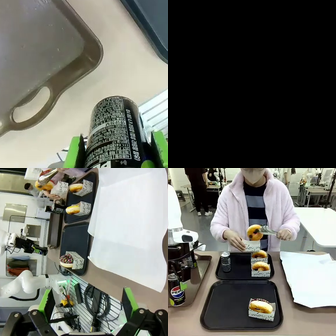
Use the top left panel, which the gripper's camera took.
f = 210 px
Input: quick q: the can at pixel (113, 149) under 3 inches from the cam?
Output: no
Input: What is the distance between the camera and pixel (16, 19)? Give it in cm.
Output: 24.7 centimeters
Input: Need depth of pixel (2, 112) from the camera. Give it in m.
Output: 0.329 meters
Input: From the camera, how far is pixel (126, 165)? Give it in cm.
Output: 10.4 centimeters
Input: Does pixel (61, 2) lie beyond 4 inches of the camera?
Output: yes
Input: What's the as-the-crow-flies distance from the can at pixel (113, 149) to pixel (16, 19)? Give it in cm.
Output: 20.3 centimeters
